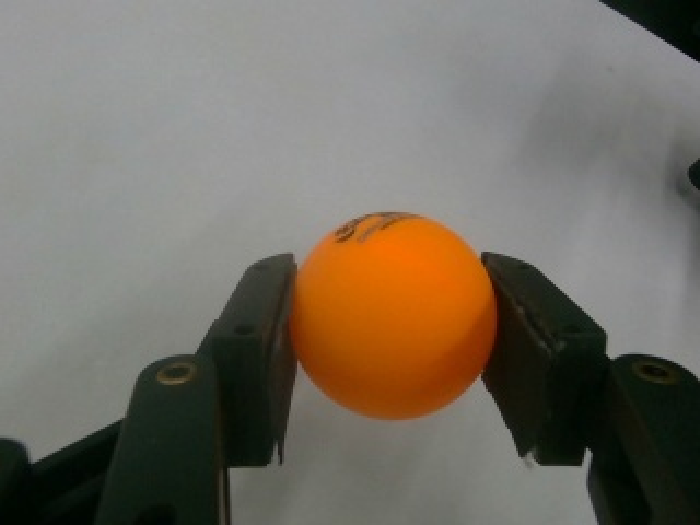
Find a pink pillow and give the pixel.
This photo doesn't show any pink pillow.
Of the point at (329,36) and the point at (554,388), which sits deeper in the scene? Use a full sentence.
Between the point at (329,36) and the point at (554,388), the more distant from the lens is the point at (329,36).
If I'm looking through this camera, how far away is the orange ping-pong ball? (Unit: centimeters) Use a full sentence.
The camera's distance to the orange ping-pong ball comes out to 7.1 cm.
